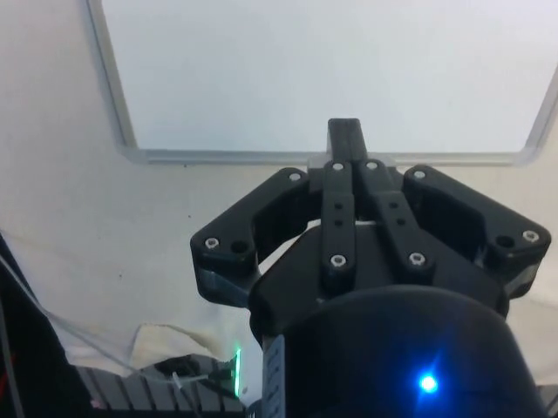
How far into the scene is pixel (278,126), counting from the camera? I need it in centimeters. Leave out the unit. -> 49.2
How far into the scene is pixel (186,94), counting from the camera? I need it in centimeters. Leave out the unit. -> 46.8
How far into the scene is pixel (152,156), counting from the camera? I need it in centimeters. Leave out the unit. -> 52.2
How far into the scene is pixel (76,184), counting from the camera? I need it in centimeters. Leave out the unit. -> 55.7
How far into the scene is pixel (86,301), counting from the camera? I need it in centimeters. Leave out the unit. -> 71.7
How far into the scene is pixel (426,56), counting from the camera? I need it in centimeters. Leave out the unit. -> 43.7
